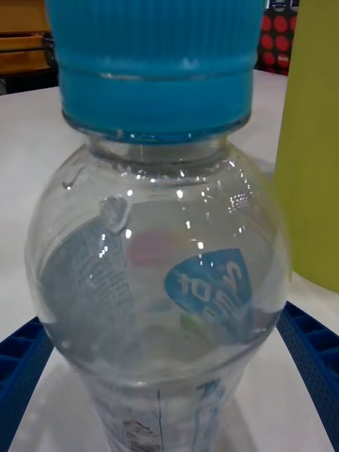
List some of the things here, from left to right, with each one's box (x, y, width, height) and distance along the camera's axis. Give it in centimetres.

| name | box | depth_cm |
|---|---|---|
| black red-dotted box | [256, 0, 43, 75] | 88.1 |
| yellow-green cylinder | [275, 0, 64, 292] | 21.7 |

